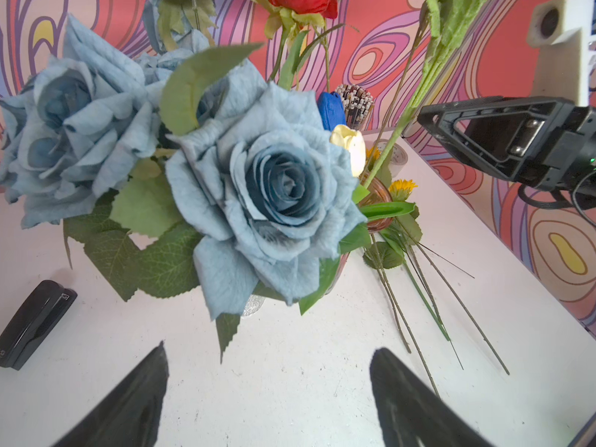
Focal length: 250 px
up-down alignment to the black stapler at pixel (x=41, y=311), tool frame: down: 16.2 cm
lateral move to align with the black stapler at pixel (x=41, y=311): left: 30.0 cm
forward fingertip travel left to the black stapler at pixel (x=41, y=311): 18.2 cm
